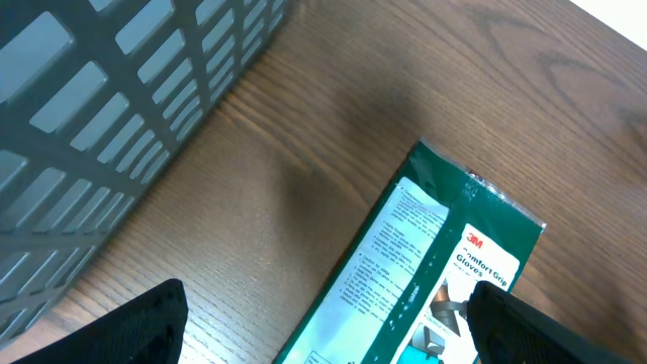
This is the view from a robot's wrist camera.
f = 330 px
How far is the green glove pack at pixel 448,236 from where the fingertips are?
21.3 cm
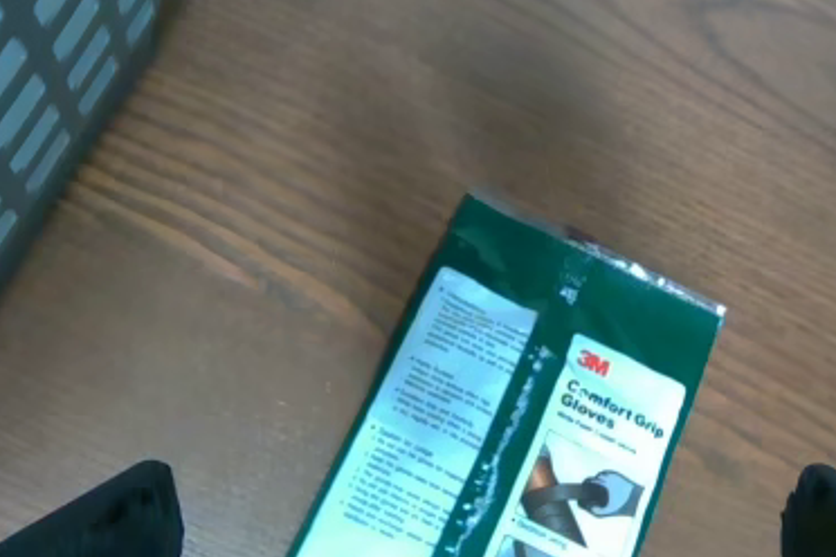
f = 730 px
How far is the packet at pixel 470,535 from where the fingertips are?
22.6 cm
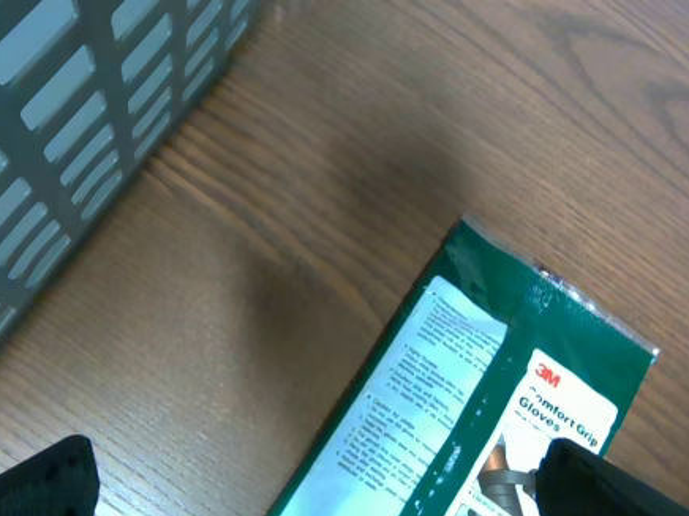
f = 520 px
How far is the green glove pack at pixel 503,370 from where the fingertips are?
21.2 cm
